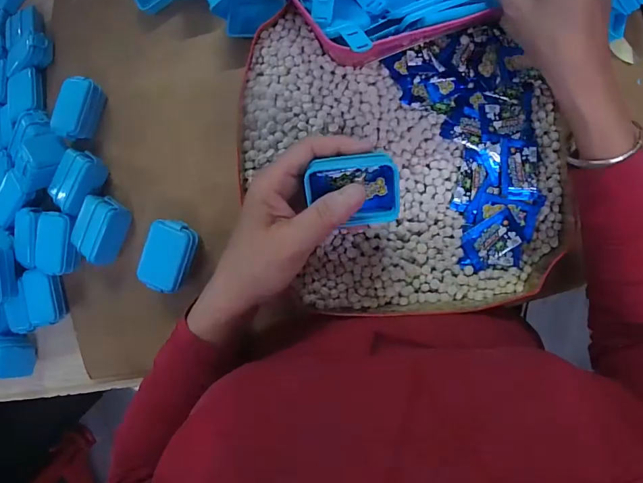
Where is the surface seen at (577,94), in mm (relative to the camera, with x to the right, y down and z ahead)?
(152, -93, 207)

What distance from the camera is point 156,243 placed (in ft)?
1.136

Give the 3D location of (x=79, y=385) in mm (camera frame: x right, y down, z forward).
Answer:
(-287, 159, 403)

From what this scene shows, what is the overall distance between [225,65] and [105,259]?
22.2cm

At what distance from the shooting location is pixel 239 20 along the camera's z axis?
0.373 m

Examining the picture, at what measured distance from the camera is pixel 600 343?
0.284 m

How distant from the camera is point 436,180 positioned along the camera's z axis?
1.155ft

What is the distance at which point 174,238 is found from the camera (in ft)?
1.133

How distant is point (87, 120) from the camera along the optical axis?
36.5cm

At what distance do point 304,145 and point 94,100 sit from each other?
0.263 metres

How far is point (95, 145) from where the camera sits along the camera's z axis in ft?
1.313

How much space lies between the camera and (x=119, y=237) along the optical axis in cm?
37.5

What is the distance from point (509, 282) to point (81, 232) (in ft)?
1.329

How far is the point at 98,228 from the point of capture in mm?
355

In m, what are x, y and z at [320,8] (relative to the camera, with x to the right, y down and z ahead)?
(-0.006, -0.166, 0.264)
